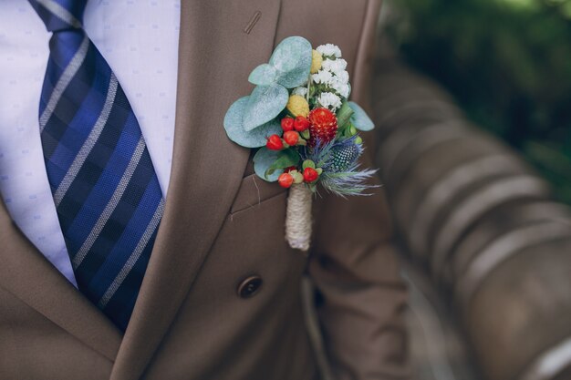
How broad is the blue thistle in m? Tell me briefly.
Close to 0.044 meters.

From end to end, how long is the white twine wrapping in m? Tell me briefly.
Roughly 0.042 meters.

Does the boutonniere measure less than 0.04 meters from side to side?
No.

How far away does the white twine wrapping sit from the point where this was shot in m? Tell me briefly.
Roughly 0.526 meters from the viewpoint.

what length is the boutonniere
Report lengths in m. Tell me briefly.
About 0.129 meters.

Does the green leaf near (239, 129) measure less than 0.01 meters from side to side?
No.

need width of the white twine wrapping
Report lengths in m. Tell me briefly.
0.016 meters or so.

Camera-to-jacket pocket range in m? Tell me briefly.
Estimated at 0.516 meters.

